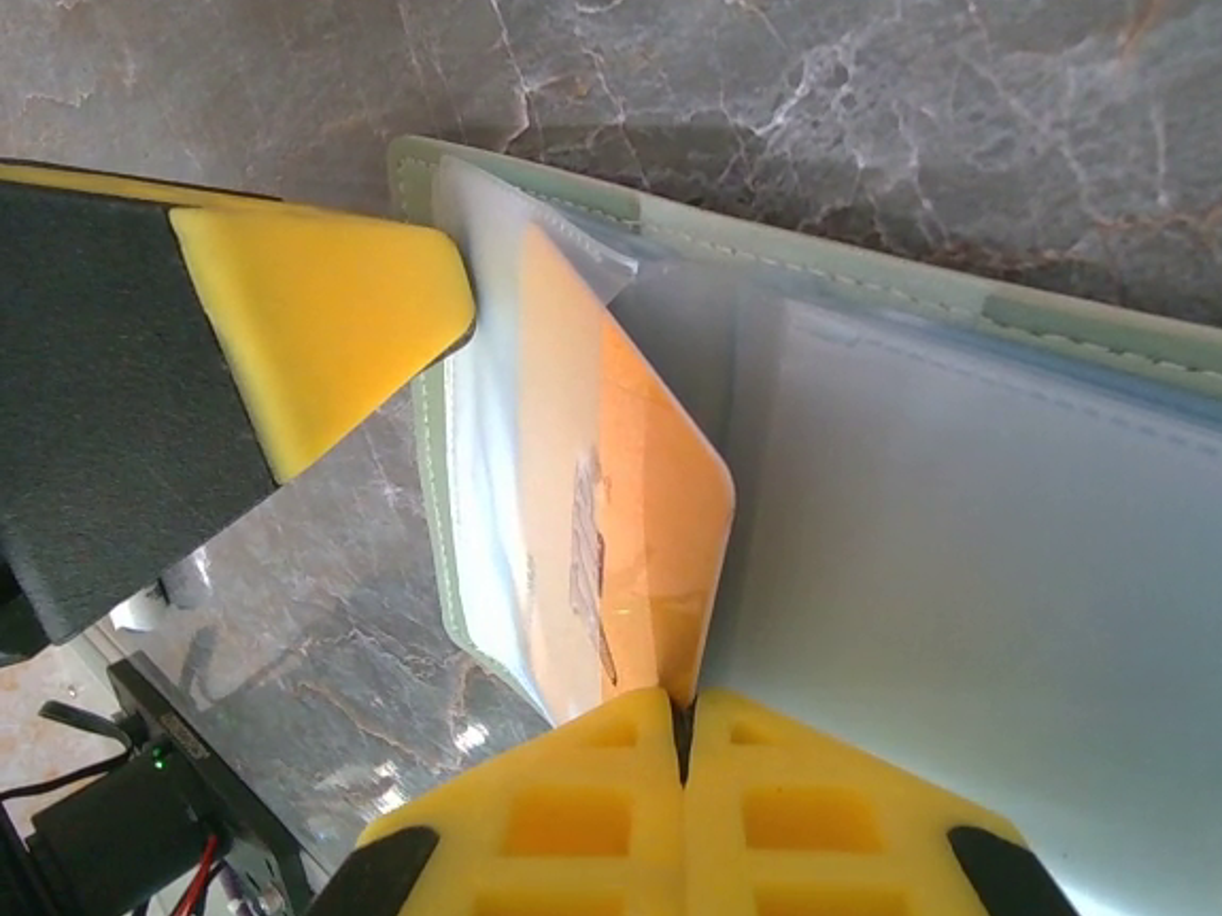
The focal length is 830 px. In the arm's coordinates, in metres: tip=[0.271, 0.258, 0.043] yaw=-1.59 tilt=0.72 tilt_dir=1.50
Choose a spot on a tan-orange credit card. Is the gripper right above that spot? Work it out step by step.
Tan-orange credit card: at (649, 494)
Spot straight below the gripper: (797, 642)
Gap right in the image ≈ -0.015 m
Gap up in the image ≈ 0.021 m
Image right, in the arm's axes = (cos(yaw), sin(yaw)) = (cos(-1.59), sin(-1.59)) = (-0.019, -1.000)
Image up, in the arm's axes = (-sin(yaw), cos(yaw)) = (1.000, -0.019)
Move = gap right × image right + gap up × image up = -0.015 × (-0.019, -1.000) + 0.021 × (1.000, -0.019) = (0.021, 0.015) m
Target = tip + move = (0.271, 0.258) + (0.021, 0.015) = (0.292, 0.273) m
Distance to move = √(0.021² + 0.015²) = 0.026 m
Lined up (within 0.02 m)? 0.026 ≥ 0.02, so no
